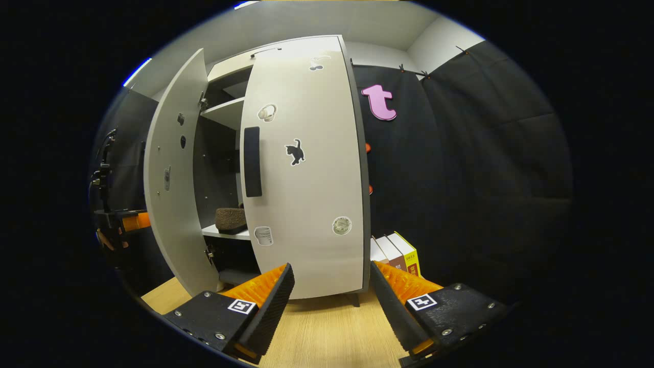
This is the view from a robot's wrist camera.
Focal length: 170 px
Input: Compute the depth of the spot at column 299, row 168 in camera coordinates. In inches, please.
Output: About 13.9 inches.
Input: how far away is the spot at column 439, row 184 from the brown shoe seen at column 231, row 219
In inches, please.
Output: About 40.6 inches.
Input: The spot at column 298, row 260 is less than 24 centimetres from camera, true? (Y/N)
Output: N.
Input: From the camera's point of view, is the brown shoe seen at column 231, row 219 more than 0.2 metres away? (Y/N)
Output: Y.
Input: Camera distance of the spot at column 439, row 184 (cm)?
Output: About 80.9 centimetres.
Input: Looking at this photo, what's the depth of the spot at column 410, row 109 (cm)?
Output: About 83.6 centimetres.
